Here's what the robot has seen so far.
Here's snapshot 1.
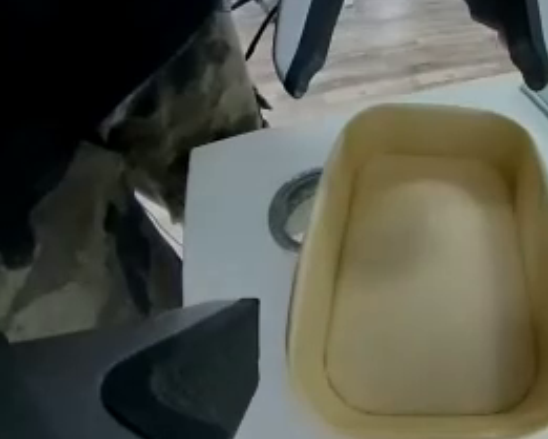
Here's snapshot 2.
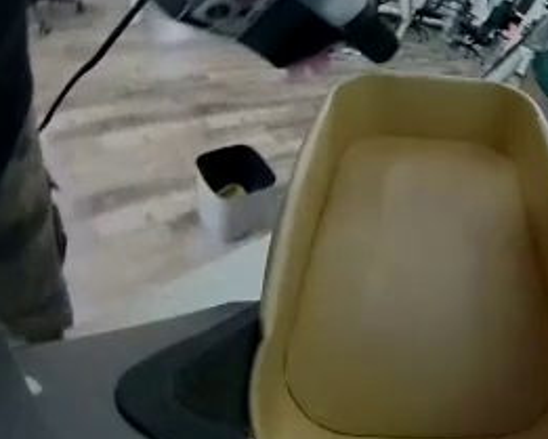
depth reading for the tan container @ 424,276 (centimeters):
10.9
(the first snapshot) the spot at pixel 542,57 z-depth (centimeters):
9.1
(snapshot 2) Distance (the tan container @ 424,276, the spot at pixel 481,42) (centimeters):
541.4
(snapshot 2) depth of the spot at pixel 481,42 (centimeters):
367.3
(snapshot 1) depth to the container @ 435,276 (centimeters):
15.4
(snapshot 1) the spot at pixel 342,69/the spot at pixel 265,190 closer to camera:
spot at pixel 265,190
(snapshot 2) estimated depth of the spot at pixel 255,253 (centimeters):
33.5
